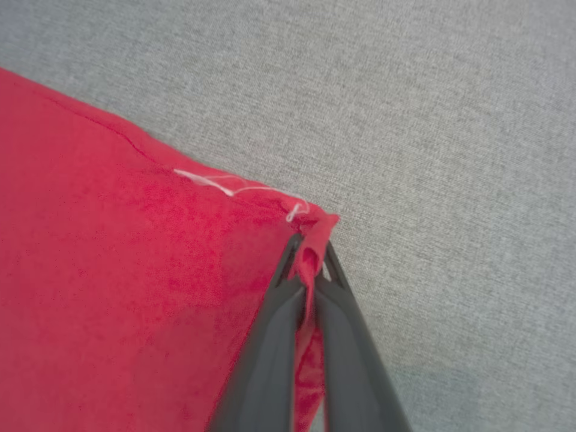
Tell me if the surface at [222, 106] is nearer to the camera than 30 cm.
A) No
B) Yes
B

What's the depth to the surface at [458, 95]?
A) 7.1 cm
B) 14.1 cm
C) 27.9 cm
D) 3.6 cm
B

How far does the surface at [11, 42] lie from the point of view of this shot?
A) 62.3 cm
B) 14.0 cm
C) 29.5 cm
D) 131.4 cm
B

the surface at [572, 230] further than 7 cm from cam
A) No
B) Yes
B

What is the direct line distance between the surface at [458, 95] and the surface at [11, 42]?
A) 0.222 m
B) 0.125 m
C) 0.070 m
A

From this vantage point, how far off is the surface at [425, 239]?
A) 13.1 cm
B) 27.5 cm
A

